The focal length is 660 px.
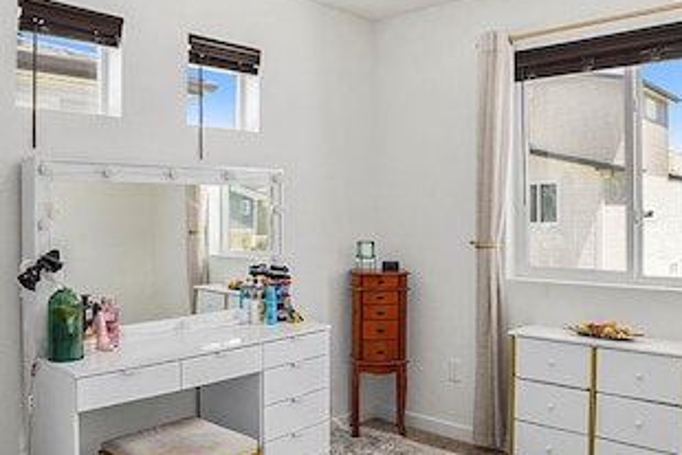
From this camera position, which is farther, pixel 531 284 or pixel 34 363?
pixel 531 284

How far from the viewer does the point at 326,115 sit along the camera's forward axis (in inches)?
161

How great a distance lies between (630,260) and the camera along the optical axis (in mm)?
3483

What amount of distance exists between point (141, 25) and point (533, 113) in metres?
2.21

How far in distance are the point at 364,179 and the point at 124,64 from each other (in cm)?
181

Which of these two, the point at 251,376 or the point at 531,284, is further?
the point at 531,284

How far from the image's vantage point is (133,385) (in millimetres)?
2587

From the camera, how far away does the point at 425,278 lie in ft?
13.7

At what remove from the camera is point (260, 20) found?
12.0ft

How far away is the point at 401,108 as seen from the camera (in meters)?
4.28

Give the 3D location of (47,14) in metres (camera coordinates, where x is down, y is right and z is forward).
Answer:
(-0.91, -1.24, 2.76)

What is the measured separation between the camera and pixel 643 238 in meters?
3.45

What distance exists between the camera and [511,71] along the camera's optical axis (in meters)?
3.75

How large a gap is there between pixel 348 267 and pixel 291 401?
128 centimetres

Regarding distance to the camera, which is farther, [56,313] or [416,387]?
[416,387]

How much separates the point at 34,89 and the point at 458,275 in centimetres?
253

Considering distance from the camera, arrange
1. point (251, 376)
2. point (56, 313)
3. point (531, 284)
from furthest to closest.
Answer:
point (531, 284) > point (251, 376) > point (56, 313)

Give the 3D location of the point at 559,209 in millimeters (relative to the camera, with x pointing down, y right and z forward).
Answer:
(-105, 1236, 3748)

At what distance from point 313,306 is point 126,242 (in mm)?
1358

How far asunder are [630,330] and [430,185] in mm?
1432

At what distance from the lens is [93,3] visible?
2929 mm

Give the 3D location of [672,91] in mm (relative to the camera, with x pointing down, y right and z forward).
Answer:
(-697, 1679, 3352)

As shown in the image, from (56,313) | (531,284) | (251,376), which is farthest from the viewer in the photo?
(531,284)
